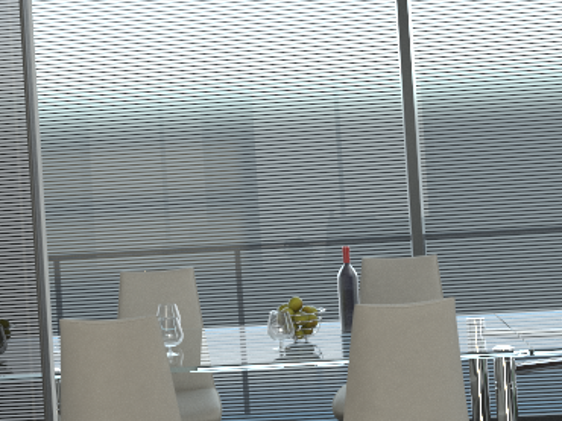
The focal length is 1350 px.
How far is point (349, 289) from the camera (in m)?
5.050
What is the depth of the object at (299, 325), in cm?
496.9
